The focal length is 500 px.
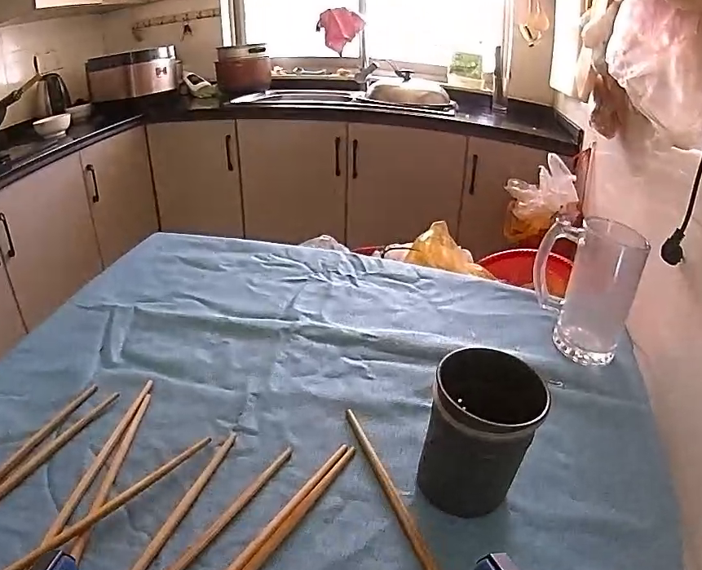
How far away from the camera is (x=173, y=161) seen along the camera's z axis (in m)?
1.702

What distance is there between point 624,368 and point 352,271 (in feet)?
1.195

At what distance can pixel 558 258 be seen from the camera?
0.989 meters

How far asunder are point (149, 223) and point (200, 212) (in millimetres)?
202

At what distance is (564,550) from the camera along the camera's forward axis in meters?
0.312

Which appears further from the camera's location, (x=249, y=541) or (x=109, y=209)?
(x=109, y=209)

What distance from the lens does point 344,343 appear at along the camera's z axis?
1.695 ft

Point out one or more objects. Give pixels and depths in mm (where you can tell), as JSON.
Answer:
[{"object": "glass mug", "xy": [595, 295]}, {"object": "dark cup", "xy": [481, 446], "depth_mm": 301}]

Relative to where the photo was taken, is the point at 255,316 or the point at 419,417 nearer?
the point at 419,417

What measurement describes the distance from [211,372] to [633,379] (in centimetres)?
46.6

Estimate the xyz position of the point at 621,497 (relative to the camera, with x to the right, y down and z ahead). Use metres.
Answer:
(0.243, 0.163, 0.361)

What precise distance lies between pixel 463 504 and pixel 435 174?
1322 mm

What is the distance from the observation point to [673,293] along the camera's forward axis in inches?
26.70

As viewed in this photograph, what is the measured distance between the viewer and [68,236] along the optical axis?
133.3 centimetres

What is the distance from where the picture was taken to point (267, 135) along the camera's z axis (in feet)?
5.236

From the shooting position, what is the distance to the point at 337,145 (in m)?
1.569

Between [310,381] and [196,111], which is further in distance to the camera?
[196,111]

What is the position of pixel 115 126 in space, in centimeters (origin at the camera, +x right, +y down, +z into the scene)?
(-74.0, -56.7, 148.1)
